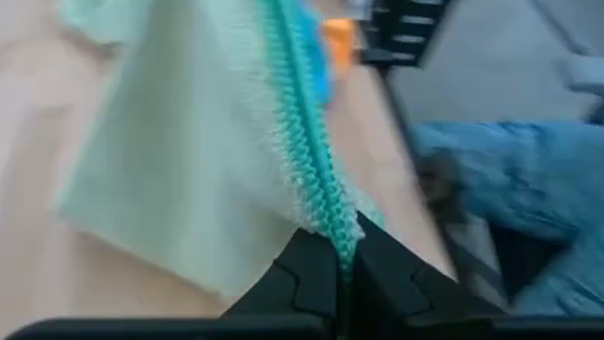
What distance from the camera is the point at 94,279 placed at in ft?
1.199

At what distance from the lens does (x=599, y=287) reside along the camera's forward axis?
728 millimetres

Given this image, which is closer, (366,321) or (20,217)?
(366,321)

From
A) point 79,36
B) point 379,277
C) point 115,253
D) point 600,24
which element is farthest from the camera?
point 600,24

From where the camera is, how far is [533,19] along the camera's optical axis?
7.498 feet

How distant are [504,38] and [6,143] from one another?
7.302 ft

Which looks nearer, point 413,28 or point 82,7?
point 82,7

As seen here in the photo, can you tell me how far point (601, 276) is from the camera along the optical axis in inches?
29.16

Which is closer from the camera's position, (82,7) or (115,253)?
(115,253)

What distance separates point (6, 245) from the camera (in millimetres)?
369

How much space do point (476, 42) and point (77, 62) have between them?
1.971m

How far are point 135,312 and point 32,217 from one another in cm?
13.4

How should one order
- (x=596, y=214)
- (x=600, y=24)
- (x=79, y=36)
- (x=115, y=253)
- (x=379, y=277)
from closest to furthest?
1. (x=379, y=277)
2. (x=115, y=253)
3. (x=79, y=36)
4. (x=596, y=214)
5. (x=600, y=24)

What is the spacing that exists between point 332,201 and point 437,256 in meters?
0.373

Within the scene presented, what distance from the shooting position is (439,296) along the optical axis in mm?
64

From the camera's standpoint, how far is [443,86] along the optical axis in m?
1.831

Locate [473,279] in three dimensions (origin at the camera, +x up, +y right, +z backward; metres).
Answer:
(-0.106, 0.167, -0.428)

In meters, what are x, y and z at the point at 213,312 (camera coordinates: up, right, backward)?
(-0.120, -0.075, -0.368)

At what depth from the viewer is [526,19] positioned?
2.275 meters

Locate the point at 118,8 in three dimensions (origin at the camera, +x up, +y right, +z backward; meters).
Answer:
(0.193, -0.220, -0.507)

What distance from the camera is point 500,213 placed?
82.8cm

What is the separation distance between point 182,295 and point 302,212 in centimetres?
30.9

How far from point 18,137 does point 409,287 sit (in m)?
0.479
